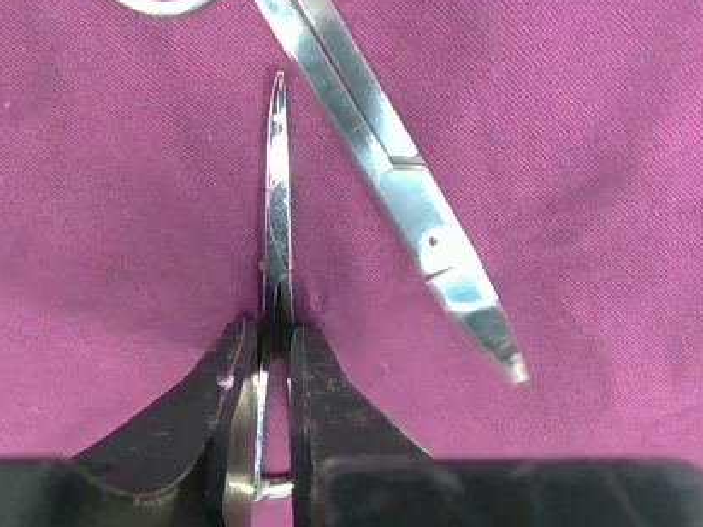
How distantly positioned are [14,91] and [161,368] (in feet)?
0.214

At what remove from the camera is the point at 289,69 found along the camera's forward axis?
11.9 cm

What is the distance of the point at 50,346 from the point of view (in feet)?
0.468

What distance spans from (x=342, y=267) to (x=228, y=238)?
0.024 meters

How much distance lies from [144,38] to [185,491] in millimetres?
81

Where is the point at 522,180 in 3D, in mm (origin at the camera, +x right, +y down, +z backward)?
(33, -16, -132)

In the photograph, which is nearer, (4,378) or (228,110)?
(228,110)

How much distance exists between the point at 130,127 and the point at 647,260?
0.349 feet

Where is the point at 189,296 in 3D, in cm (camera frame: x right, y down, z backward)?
(-3.4, 0.7, -13.9)

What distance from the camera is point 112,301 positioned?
13.9cm

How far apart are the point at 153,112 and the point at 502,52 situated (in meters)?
0.064

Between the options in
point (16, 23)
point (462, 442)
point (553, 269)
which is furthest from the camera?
point (462, 442)

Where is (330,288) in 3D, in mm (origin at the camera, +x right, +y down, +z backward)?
(-4, 5, -140)

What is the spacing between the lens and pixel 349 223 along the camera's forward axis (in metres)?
0.134

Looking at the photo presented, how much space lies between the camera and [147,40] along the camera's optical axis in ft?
0.378

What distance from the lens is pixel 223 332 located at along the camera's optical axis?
0.454 ft

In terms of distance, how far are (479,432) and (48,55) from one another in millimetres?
122

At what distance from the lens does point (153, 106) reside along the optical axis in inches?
4.75

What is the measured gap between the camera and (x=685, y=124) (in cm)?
12.8

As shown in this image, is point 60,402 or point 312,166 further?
point 60,402

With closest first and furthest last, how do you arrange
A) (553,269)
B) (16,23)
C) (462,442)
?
(16,23) → (553,269) → (462,442)

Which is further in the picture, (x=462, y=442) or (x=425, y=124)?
(x=462, y=442)

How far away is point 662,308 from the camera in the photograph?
0.147 metres
